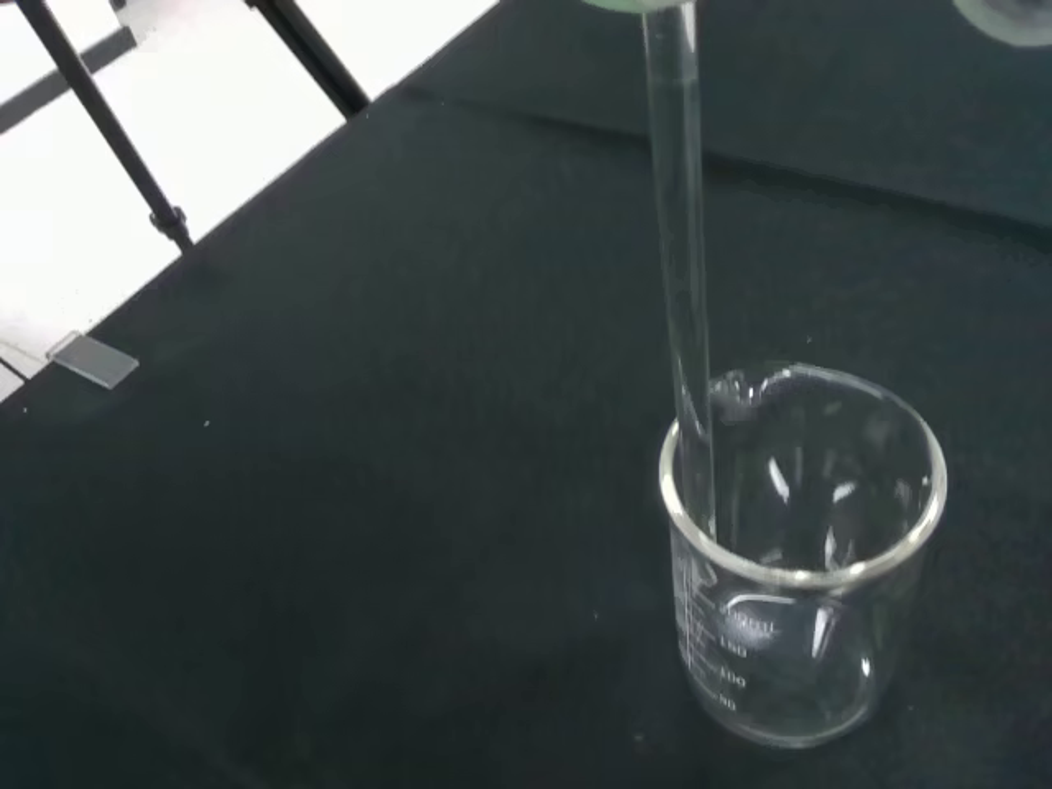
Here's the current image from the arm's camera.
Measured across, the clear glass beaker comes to 6.5 centimeters.
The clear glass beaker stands 9.5 centimeters high.
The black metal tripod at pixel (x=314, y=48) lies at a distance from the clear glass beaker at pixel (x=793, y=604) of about 47.3 centimeters.
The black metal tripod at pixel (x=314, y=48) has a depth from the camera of 58.9 centimeters.
